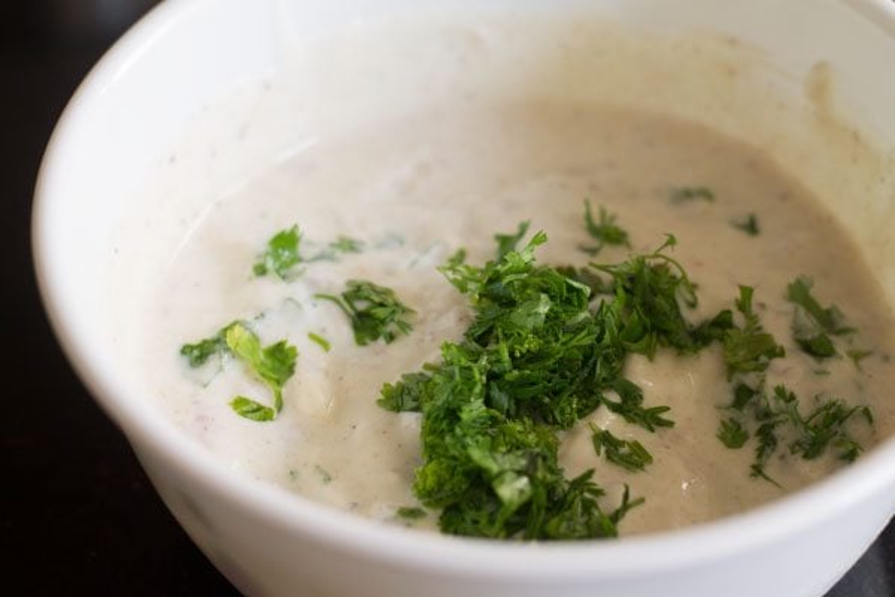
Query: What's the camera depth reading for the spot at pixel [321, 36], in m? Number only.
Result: 0.395
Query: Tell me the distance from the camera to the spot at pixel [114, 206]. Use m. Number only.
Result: 0.346
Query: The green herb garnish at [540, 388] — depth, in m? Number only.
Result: 0.318
